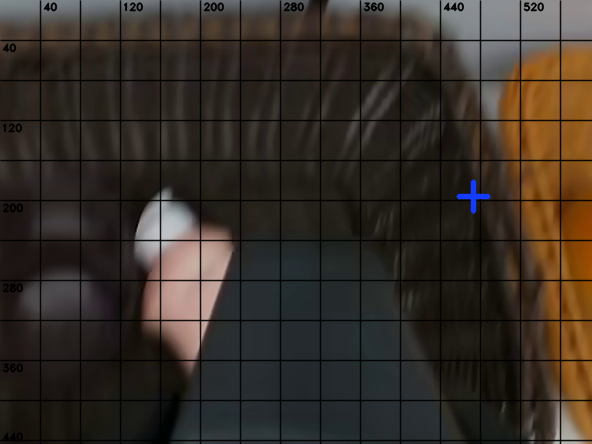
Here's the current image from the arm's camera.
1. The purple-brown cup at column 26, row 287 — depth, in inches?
13.5 inches
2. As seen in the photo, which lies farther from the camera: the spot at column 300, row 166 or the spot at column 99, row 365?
the spot at column 300, row 166
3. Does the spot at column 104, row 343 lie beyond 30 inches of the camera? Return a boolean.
false
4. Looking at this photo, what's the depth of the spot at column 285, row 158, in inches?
15.8 inches
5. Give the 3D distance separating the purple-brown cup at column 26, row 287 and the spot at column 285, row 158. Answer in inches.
5.7 inches
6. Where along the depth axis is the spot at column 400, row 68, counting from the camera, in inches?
14.7 inches
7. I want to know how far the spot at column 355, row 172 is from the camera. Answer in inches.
15.7 inches
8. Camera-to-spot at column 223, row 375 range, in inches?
3.8 inches
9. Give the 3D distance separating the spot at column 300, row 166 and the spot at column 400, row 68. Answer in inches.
2.8 inches
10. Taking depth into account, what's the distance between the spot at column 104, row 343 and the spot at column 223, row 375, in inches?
10.2 inches
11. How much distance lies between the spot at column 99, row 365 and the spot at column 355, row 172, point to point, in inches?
6.3 inches
